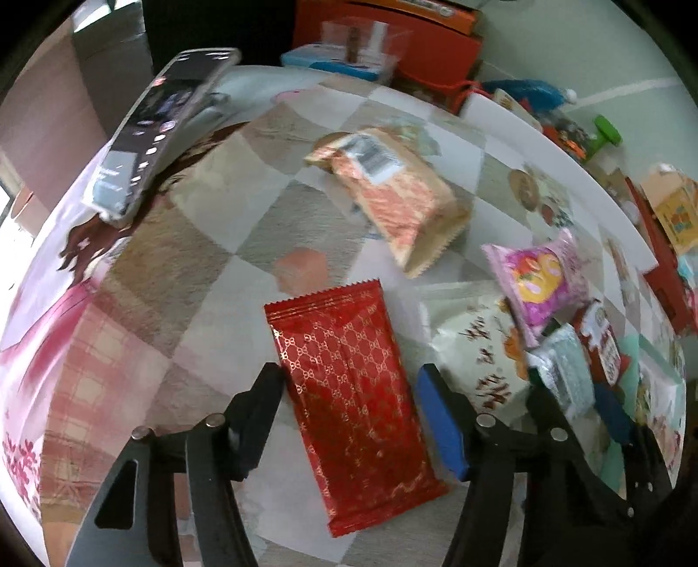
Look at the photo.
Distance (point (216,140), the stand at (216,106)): 57 mm
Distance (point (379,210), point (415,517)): 168 mm
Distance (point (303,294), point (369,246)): 48 mm
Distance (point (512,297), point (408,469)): 109 mm
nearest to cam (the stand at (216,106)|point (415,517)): point (415,517)
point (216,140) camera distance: 168 mm
